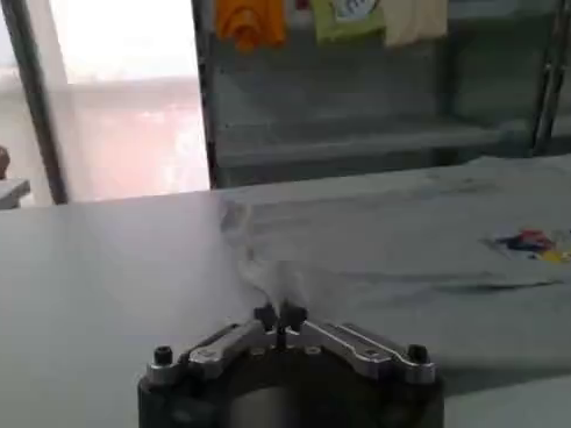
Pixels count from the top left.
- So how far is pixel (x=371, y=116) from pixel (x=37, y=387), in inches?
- About 58.4in.
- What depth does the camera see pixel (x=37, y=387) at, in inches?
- About 9.1in.
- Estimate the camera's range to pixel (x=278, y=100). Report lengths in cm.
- About 145.7cm.
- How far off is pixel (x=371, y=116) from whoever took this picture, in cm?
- About 154.1cm.
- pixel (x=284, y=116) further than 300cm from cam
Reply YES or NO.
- NO.
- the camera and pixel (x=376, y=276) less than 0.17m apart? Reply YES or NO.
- NO.
